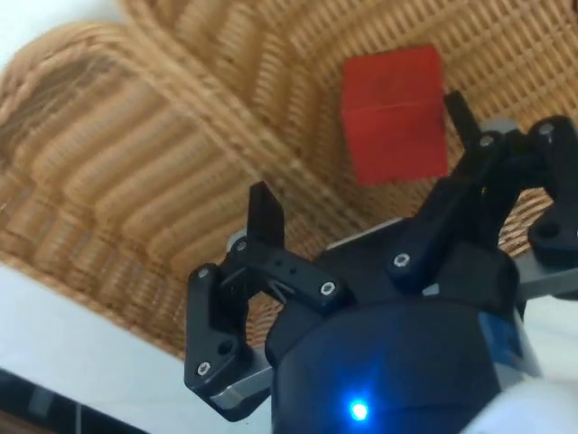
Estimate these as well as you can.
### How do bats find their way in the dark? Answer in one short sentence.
Many bats make high-pitched calls and listen for the echoes.

### Next: pixel (150,19) or pixel (79,197), which is closer to the camera? Format: JSON
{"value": "pixel (150,19)"}

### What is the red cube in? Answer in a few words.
In a basket

### How far is pixel (58,146) away from the red cube at (395,113) in cm? Roughly is fine. Format: JSON
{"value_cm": 22}

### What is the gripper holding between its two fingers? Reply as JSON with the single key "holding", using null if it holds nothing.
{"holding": null}

### Camera-to-red cube at (395,113) range in cm? Roughly is fine. Format: JSON
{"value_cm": 27}

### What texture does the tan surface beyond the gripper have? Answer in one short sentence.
It has a ribbed, woven wicker texture.

### Can you see whether pixel (58,146) or pixel (71,18) is farther from the camera? Format: JSON
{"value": "pixel (58,146)"}

